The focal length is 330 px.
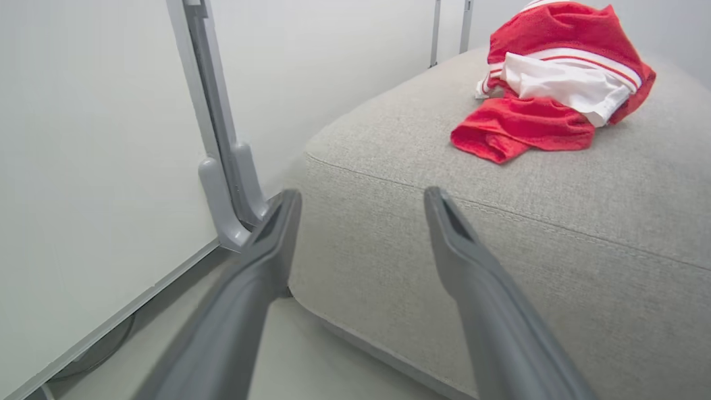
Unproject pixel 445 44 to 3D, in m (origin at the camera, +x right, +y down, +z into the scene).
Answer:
(0.380, -0.656, 1.319)

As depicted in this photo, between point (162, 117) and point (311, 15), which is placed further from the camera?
point (311, 15)

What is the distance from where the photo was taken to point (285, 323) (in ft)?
1.938

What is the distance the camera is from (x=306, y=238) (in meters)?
0.399

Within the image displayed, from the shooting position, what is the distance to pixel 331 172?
366 millimetres

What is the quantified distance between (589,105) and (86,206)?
610 millimetres

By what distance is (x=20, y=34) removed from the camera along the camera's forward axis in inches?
13.28

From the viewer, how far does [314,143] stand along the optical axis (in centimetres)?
41.5

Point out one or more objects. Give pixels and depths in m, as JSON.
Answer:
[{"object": "grey upright post", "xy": [208, 110], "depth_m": 0.583}]

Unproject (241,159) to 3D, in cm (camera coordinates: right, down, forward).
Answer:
(-22.4, -8.1, 65.7)

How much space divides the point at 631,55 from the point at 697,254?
0.637 feet

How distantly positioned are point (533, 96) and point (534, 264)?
0.555ft

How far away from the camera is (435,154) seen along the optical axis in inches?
12.97

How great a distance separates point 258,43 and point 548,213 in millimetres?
580

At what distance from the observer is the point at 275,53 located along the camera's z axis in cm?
65.6

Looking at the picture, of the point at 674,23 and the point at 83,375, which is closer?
the point at 83,375

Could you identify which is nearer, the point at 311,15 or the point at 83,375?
the point at 83,375

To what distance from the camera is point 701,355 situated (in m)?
0.210
